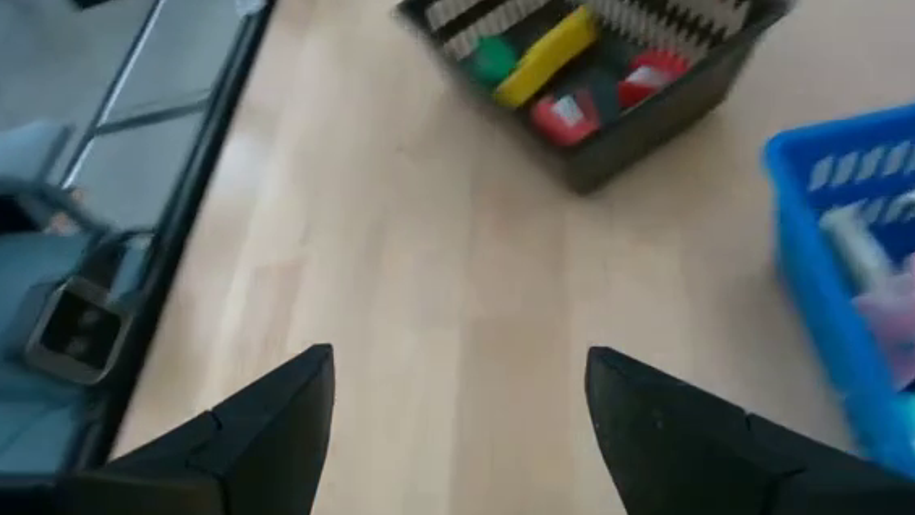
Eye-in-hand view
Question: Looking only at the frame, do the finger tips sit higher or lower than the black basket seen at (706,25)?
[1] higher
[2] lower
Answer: 2

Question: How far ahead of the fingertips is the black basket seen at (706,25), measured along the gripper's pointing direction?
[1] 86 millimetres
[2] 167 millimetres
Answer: 2

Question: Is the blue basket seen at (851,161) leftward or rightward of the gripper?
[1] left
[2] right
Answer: 2

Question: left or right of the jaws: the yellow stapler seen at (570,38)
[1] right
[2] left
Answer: 1

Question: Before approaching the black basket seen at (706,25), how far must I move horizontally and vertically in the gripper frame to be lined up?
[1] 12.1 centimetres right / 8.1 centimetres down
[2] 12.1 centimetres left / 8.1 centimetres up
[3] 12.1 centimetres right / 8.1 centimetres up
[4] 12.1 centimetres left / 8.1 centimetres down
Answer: 3

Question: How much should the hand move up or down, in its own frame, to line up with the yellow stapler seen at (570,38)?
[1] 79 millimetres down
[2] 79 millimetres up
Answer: 2

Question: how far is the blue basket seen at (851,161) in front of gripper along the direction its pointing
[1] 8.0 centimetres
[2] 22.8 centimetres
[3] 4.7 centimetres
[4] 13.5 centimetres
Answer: 1

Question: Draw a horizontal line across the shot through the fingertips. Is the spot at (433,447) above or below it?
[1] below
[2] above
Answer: 1

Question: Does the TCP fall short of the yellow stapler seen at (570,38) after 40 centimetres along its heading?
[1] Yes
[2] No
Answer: 2

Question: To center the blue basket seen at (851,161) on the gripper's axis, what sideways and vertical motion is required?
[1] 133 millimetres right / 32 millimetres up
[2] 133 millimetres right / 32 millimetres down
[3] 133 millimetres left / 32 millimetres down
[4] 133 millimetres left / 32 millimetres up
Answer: 1

